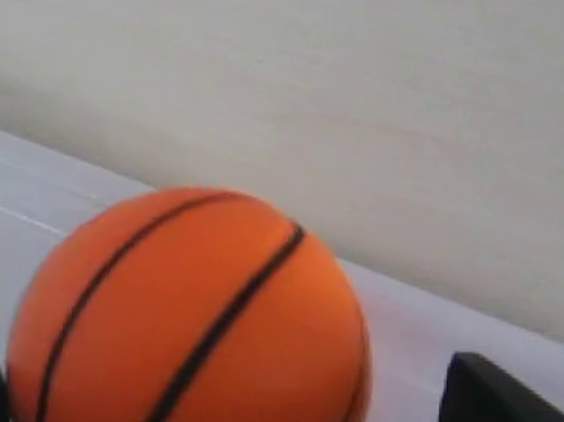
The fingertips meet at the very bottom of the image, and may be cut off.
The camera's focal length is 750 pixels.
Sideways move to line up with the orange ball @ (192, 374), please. 0.4 cm to the left, roughly.
